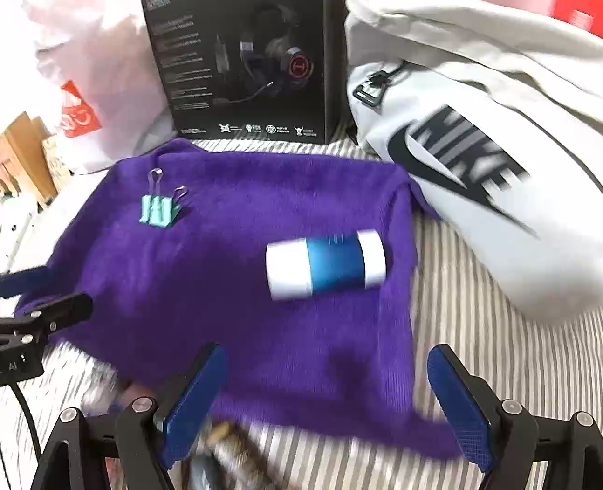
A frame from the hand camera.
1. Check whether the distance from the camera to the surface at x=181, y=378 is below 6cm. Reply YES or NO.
NO.
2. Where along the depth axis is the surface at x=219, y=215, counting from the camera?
25.6cm.
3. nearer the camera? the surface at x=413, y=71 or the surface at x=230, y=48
The surface at x=413, y=71.
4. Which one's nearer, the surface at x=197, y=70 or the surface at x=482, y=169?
The surface at x=482, y=169.
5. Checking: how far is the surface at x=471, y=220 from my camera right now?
18.2cm.
